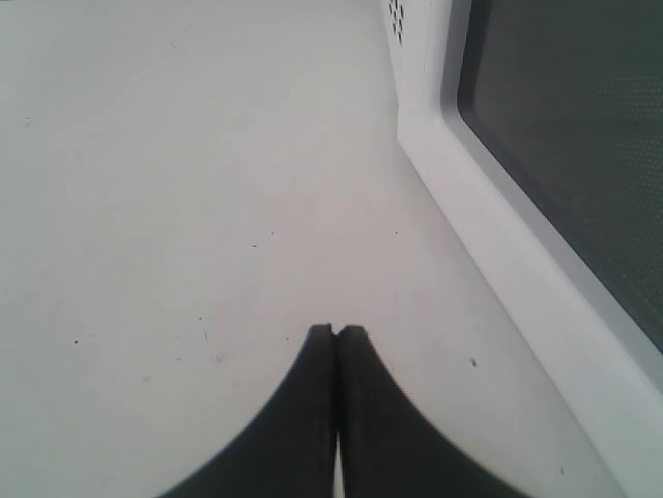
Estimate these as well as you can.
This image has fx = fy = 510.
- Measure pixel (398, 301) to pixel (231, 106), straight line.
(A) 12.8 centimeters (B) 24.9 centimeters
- (B)
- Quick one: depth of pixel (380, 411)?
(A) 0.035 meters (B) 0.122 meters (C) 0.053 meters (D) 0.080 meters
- (D)
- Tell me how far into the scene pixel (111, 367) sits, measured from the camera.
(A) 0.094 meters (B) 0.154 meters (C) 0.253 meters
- (C)
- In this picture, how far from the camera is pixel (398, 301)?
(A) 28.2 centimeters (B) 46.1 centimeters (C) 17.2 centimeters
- (A)
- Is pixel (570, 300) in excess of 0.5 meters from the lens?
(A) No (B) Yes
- (A)
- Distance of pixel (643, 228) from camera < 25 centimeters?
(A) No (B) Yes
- (B)
